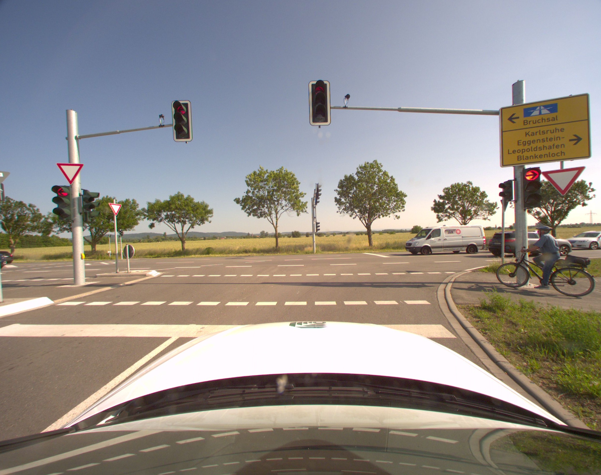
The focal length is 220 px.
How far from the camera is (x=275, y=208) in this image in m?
33.4

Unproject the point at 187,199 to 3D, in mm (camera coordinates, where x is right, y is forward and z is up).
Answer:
(-17390, 33339, 5356)

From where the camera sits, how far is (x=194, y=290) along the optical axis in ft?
21.8

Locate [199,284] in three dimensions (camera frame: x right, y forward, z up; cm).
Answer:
(-356, 758, -161)

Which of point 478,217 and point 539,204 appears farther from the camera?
point 539,204

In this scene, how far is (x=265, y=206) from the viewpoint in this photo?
3735cm

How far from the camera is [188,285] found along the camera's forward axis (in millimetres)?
7546

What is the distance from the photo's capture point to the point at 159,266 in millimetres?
14709

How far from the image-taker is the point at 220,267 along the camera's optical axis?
12347mm

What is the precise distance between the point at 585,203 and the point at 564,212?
2.85 metres

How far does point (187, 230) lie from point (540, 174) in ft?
125

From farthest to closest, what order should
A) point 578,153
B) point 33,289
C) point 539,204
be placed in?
point 539,204 > point 33,289 > point 578,153

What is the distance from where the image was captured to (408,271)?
9.49 m

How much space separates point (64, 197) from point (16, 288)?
147 inches

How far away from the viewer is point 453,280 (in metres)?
7.35

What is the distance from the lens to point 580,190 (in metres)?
32.3

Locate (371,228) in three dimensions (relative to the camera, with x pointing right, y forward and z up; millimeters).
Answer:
(9757, 33051, 1071)

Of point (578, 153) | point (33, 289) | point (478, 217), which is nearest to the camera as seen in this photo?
point (578, 153)

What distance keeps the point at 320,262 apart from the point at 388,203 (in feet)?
86.7

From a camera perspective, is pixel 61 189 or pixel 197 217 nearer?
pixel 61 189

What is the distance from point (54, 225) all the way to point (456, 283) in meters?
52.2

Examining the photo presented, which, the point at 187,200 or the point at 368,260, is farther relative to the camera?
the point at 187,200

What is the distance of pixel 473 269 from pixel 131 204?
46011 mm
